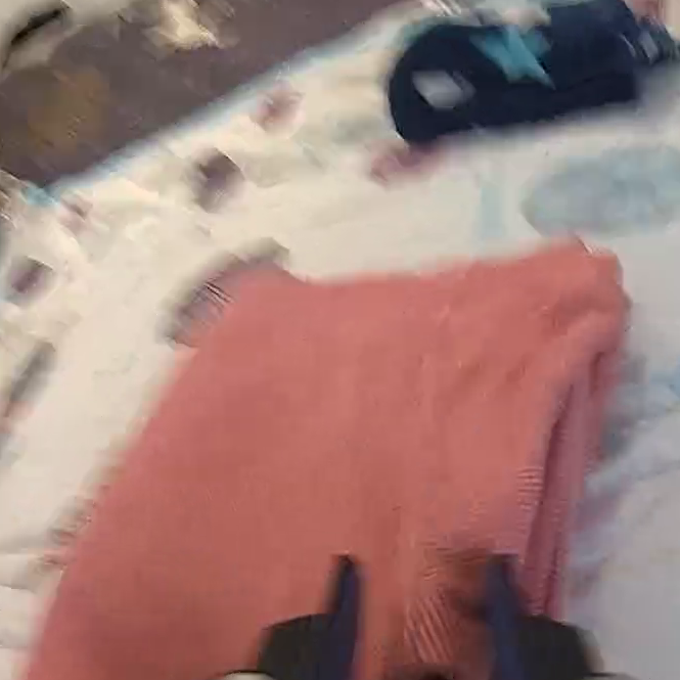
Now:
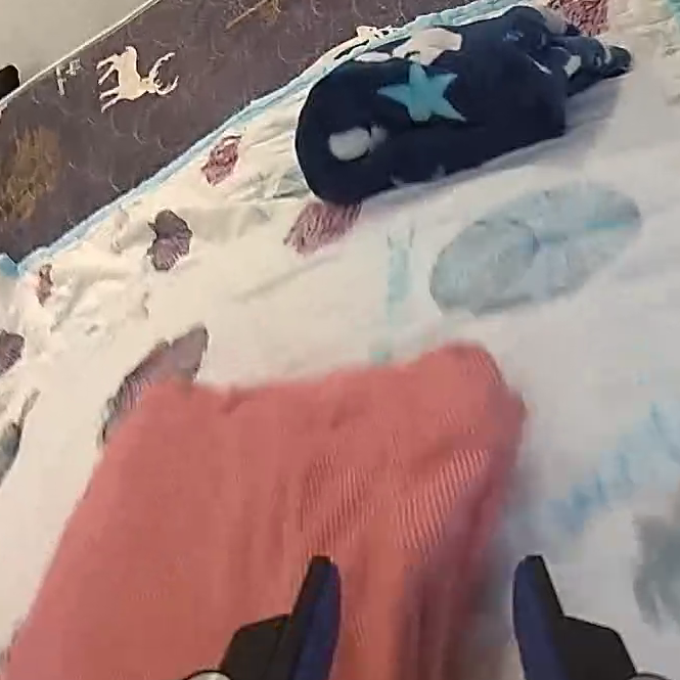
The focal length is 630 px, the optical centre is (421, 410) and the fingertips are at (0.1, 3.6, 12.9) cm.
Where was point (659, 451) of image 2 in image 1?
out of view
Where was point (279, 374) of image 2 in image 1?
[382, 270]
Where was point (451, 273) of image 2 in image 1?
[545, 206]
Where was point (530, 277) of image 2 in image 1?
[620, 213]
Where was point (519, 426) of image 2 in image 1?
[628, 316]
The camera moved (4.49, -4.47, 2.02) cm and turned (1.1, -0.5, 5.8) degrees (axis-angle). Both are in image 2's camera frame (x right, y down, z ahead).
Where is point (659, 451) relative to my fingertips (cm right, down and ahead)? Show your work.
Same point in image 1: out of view, so can't triangulate
Depth by eye ≈ 18.3 cm
Right of the camera ≈ 7.3 cm
Down from the camera ≈ 1.3 cm
Offset = (right, down, depth) - fingertips = (7.3, 1.3, 18.3) - (0.1, 3.6, 12.9) = (7.2, -2.3, 5.4) cm
Between the fingers? no
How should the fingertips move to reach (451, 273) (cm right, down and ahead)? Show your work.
Same point in image 1: (545, 206)
Lens distortion: too large to triangulate
Depth by eye ≈ 31.9 cm
Right of the camera ≈ 1.6 cm
Down from the camera ≈ -7.1 cm
Offset = (right, down, depth) - fingertips = (1.6, -7.1, 31.9) - (0.1, 3.6, 12.9) = (1.5, -10.7, 19.0) cm
Between the fingers? no
